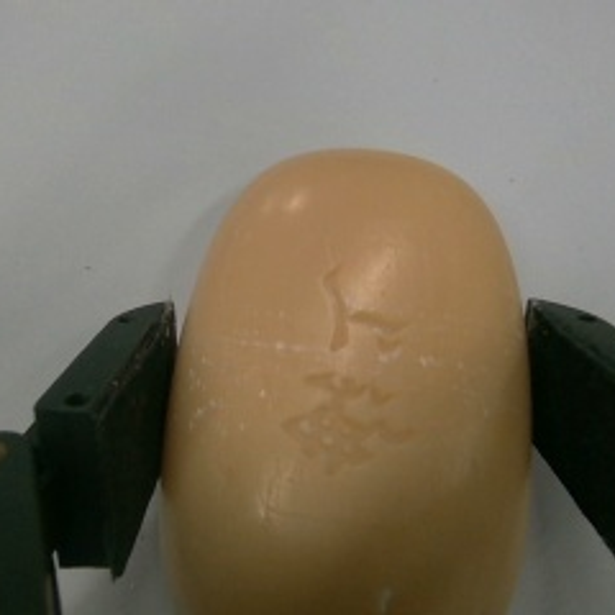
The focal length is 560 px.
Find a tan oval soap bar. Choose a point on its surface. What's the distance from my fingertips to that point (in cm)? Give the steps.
Where the fingertips would meet: at (337, 344), depth: about 11.4 cm
Tan oval soap bar: at (347, 439), depth: about 7.1 cm
Forward = object depth - fingertip depth = 7.1 - 11.4 = -4.3 cm
Right of the fingertips: about -0.2 cm
Down from the fingertips: about 0.9 cm
Distance = sqrt(forward^2 + right^2 + down^2) = sqrt((-4.3)^2 + (-0.2)^2 + 0.9^2) = 4.4 cm
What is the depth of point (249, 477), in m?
0.071
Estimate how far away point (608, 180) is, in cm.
12.2
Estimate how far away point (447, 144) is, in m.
0.127
